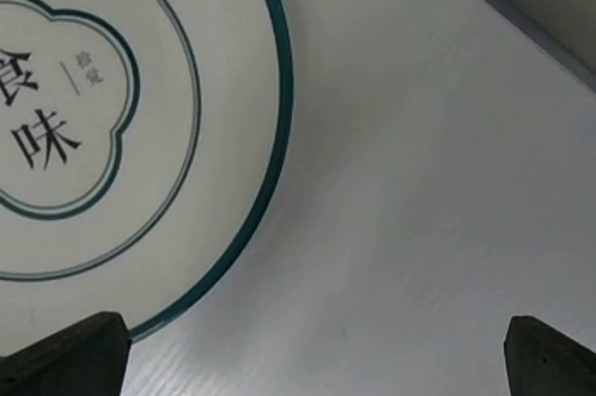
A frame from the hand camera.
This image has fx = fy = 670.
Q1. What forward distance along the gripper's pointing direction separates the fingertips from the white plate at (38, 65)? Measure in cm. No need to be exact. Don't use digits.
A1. eleven centimetres

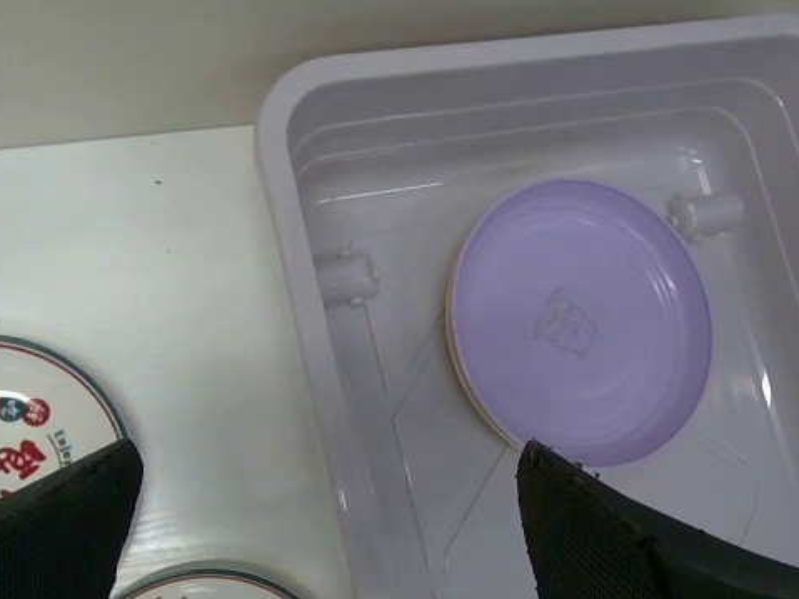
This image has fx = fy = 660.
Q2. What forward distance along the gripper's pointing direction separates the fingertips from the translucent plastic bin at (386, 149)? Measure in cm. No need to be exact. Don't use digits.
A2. thirty centimetres

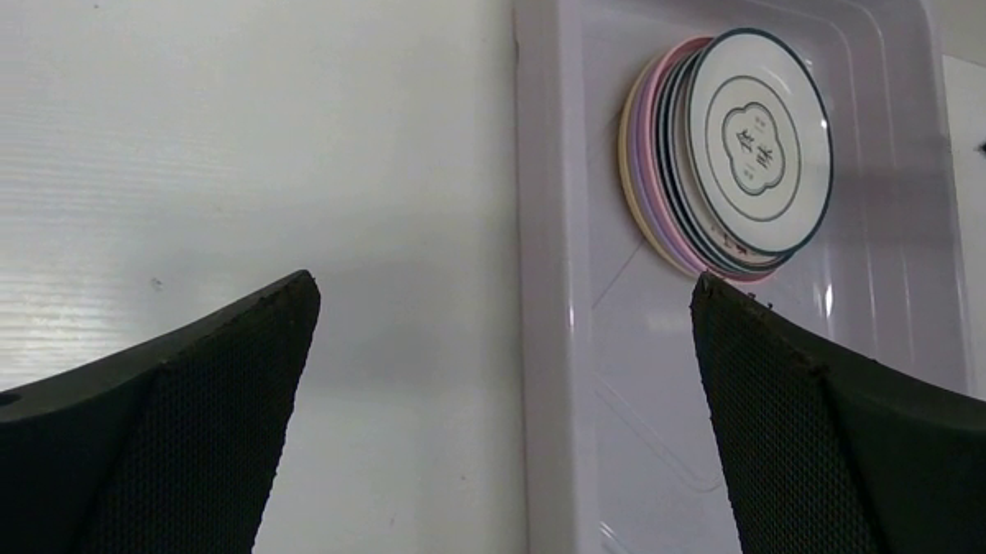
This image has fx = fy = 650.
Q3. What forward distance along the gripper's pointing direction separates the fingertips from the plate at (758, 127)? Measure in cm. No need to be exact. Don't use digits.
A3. thirty-one centimetres

